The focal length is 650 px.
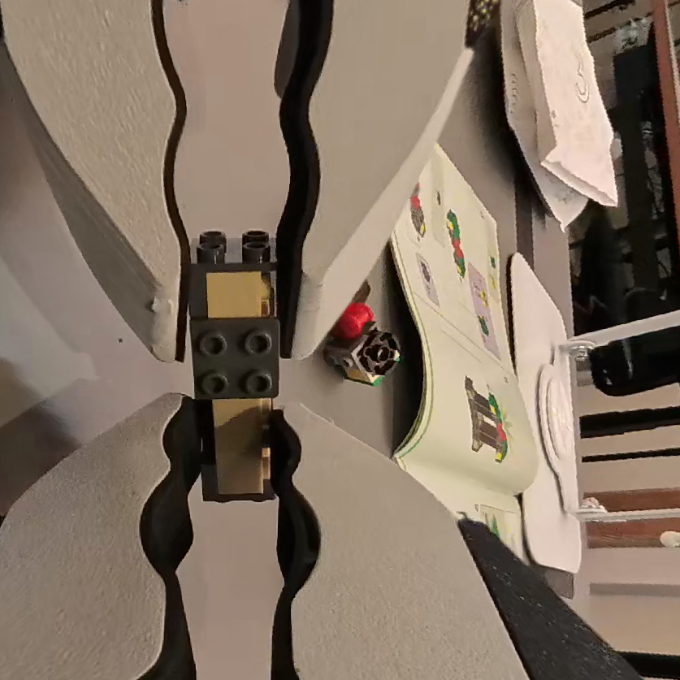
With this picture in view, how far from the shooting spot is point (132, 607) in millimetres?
72

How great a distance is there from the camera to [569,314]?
689 mm

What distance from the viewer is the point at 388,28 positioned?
106 mm

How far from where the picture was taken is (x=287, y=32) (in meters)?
0.140

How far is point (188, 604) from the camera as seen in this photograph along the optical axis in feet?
0.524

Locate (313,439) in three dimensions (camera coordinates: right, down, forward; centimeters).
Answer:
(-0.5, 1.8, 11.1)

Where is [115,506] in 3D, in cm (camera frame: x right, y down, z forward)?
(-3.3, 2.5, 8.9)

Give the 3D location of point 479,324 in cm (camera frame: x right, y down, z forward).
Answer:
(7.8, -0.3, 41.6)

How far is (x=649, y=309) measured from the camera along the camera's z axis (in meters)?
1.827

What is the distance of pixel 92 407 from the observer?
148mm

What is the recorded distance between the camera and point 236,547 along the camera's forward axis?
0.182m

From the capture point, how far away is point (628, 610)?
3.513 metres
